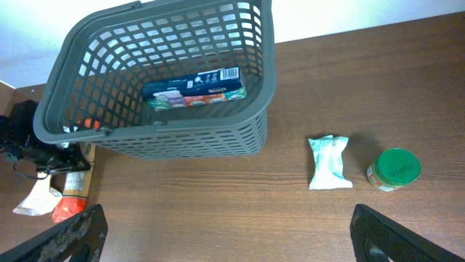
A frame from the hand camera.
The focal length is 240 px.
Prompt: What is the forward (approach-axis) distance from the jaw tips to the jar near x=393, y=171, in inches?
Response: Roughly 11 inches

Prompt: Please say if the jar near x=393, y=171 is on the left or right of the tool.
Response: Right

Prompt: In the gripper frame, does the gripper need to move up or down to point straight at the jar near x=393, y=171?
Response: Down

